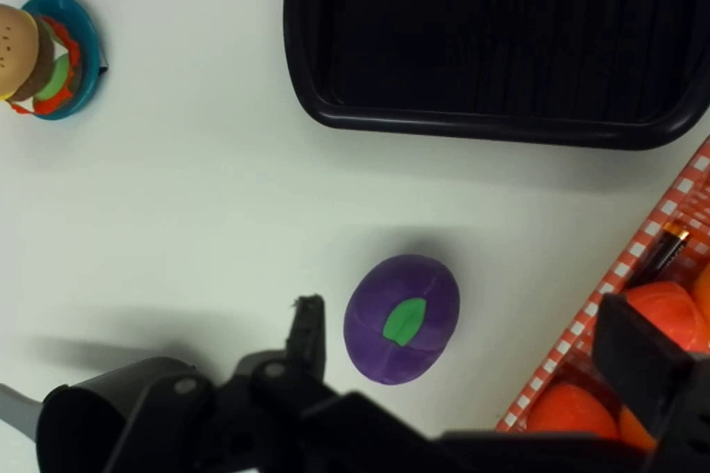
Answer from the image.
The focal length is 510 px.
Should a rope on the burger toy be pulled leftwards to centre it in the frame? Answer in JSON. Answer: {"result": "no"}
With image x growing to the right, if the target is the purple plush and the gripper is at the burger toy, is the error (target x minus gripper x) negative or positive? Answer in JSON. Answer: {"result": "positive"}
